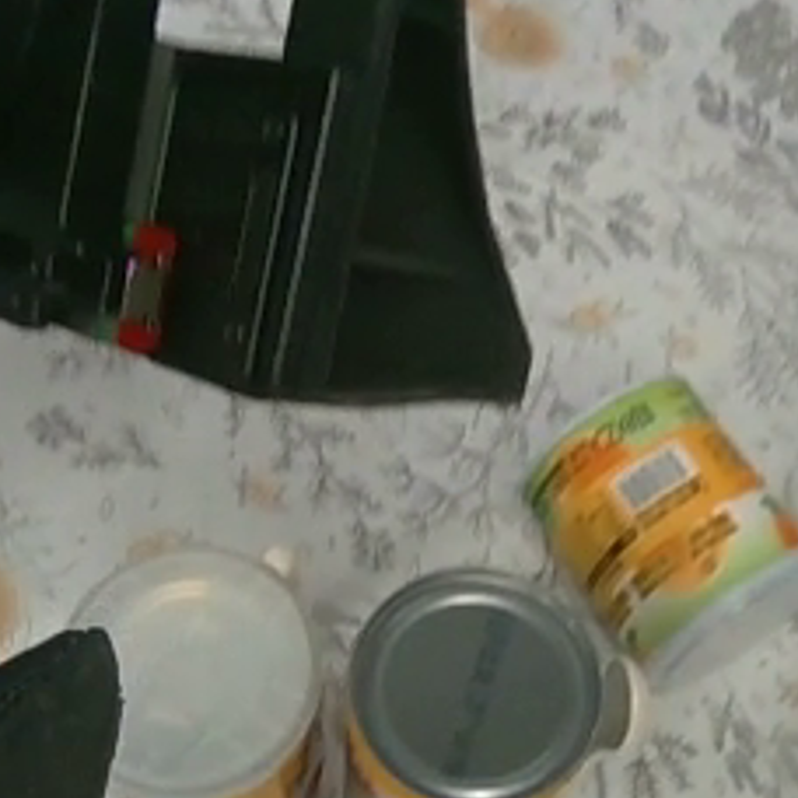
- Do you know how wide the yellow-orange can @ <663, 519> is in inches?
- roughly 2.8 inches
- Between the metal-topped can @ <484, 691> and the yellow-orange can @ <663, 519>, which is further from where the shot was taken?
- the yellow-orange can
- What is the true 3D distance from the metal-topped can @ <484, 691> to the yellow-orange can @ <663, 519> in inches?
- roughly 5.0 inches
